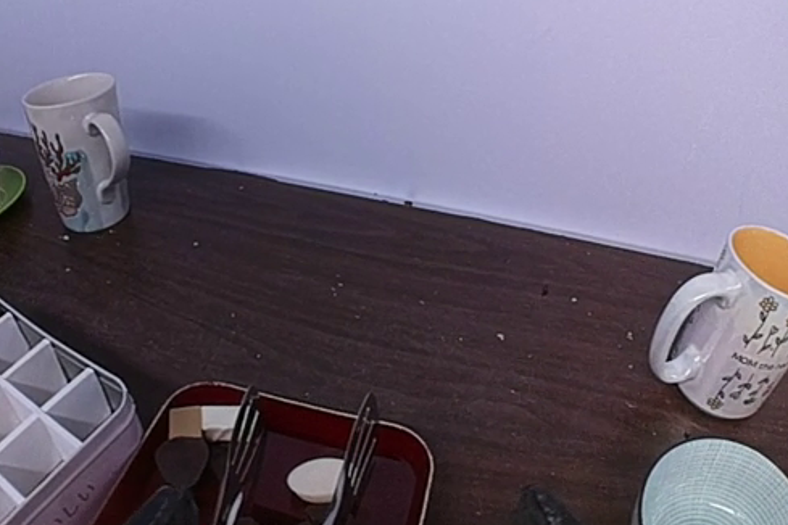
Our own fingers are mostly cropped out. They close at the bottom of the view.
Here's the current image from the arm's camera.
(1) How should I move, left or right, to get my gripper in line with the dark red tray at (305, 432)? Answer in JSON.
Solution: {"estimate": "left"}
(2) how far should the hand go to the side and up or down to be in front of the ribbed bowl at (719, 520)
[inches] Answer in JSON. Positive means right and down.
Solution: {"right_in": 8.6, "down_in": 6.5}
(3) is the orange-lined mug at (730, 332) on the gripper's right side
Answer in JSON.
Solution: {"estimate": true}
